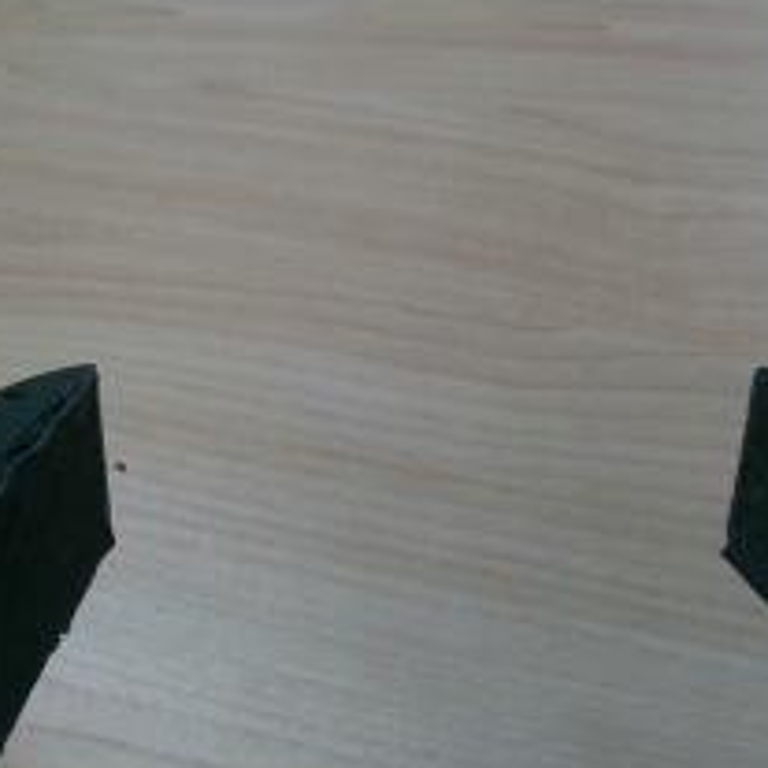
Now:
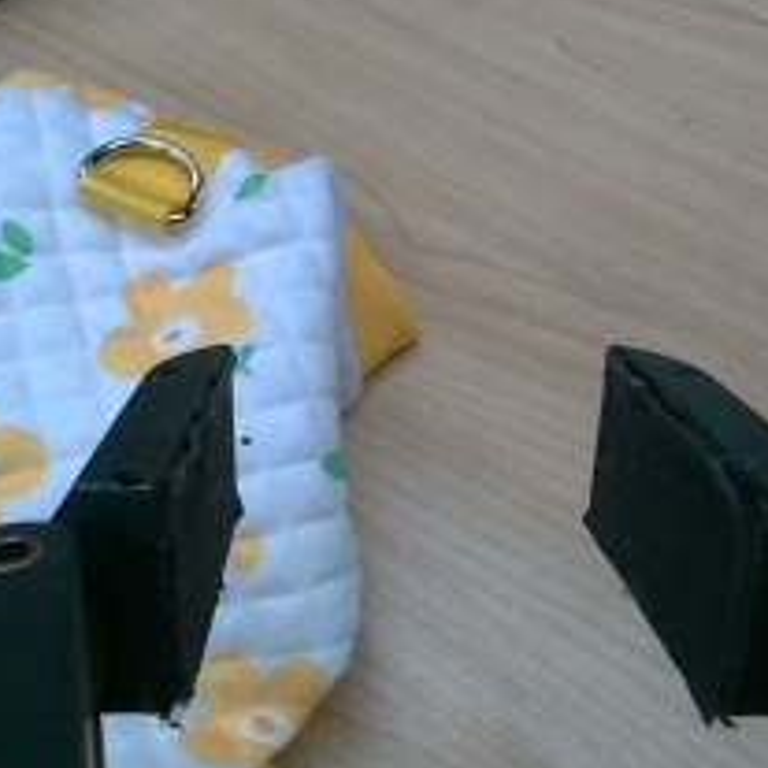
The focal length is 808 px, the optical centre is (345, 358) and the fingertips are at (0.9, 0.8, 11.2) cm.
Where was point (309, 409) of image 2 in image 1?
out of view
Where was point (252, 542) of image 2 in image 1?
out of view
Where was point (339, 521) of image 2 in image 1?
out of view
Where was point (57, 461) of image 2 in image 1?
out of view
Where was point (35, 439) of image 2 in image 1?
out of view
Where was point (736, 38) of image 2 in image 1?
[150, 29]
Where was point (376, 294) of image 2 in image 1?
out of view
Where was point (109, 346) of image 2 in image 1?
out of view
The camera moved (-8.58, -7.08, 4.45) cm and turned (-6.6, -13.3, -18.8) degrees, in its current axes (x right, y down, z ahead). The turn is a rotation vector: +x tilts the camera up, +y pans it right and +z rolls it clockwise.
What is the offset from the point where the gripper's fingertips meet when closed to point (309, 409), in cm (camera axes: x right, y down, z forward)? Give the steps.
In image 1: out of view, so can't triangulate
Depth ≈ 14.5 cm
Right of the camera = (x - centre x) · depth / focal length = (309 - 345) · 14.5 / 808 = -0.6 cm
Down from the camera = (y - centre y) · depth / focal length = (409 - 358) · 14.5 / 808 = 0.9 cm
Offset = (right, down, depth) - fingertips = (-0.6, 0.9, 14.5) - (0.9, 0.8, 11.2) = (-1.5, 0.1, 3.3) cm
Would closing now pinch that exact spot? no
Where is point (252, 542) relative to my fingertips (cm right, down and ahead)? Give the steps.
In image 1: out of view, so can't triangulate
Depth ≈ 13.9 cm
Right of the camera = (x - centre x) · depth / focal length = (252 - 345) · 13.9 / 808 = -1.6 cm
Down from the camera = (y - centre y) · depth / focal length = (542 - 358) · 13.9 / 808 = 3.2 cm
Offset = (right, down, depth) - fingertips = (-1.6, 3.2, 13.9) - (0.9, 0.8, 11.2) = (-2.5, 2.4, 2.7) cm
Would closing now pinch that exact spot? no
